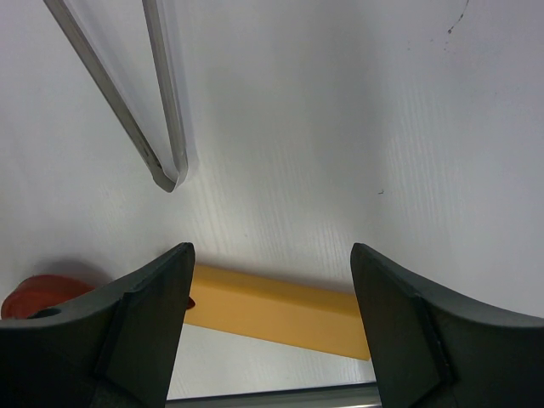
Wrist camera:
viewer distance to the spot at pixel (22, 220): 31.0 cm.
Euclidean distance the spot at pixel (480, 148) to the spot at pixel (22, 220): 40.0 cm.
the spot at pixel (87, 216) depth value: 30.0 cm.
